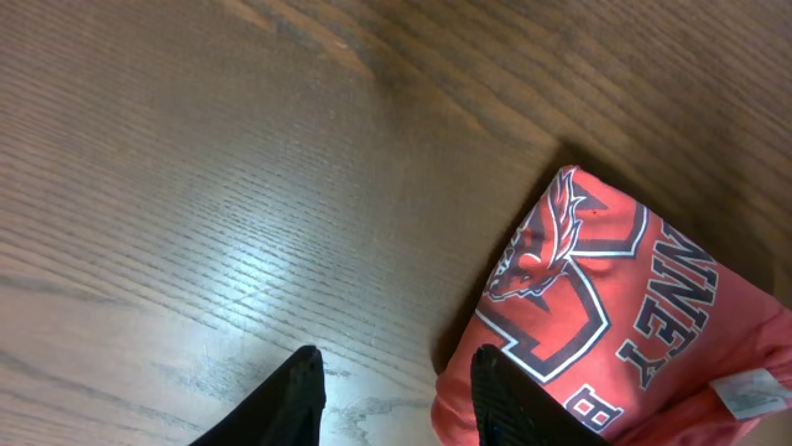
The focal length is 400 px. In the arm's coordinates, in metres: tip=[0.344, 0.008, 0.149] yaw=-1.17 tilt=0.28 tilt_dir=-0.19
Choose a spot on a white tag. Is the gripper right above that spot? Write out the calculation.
White tag: at (751, 394)
Spot straight below the gripper: (357, 219)
Gap right in the picture: about 0.237 m
Gap up in the picture: about -0.102 m
Picture right, in the arm's axes = (cos(yaw), sin(yaw)) = (cos(-1.17), sin(-1.17)) = (0.390, -0.921)
Picture up, in the arm's axes = (-sin(yaw), cos(yaw)) = (0.921, 0.390)
Move = gap right * picture right + gap up * picture up = 0.237 * (0.390, -0.921) + (-0.102) * (0.921, 0.390) = (-0.002, -0.258) m
Target = tip + move = (0.344, 0.008) + (-0.002, -0.258) = (0.342, -0.250) m
Length of the move = sqrt((-0.002)^2 + (-0.258)^2) = 0.258 m
Lined up (within 0.02 m)? 0.258 >= 0.02, so no
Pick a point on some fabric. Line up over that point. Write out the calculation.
Fabric: at (625, 320)
Spot straight below the gripper: (357, 219)
Gap right in the picture: about 0.148 m
Gap up in the picture: about -0.050 m
Picture right, in the arm's axes = (cos(yaw), sin(yaw)) = (cos(-1.17), sin(-1.17)) = (0.390, -0.921)
Picture up, in the arm's axes = (-sin(yaw), cos(yaw)) = (0.921, 0.390)
Move = gap right * picture right + gap up * picture up = 0.148 * (0.390, -0.921) + (-0.050) * (0.921, 0.390) = (0.012, -0.156) m
Target = tip + move = (0.344, 0.008) + (0.012, -0.156) = (0.356, -0.148) m
Length of the move = sqrt(0.012^2 + (-0.156)^2) = 0.156 m
Lined up before moving (within 0.02 m)? 0.156 >= 0.02, so no
